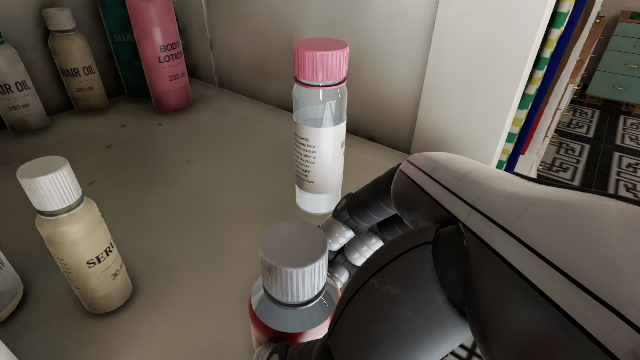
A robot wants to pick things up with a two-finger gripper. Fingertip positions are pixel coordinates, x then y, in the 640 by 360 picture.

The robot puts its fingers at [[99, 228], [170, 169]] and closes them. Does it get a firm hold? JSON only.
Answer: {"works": false, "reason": "slips"}

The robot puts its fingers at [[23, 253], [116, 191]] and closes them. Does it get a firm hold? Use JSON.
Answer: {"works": true}

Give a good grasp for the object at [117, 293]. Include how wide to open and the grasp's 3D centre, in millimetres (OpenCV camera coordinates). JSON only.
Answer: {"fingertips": [[12, 237], [117, 197]], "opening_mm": 49, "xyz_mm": [-134, 19, 186]}

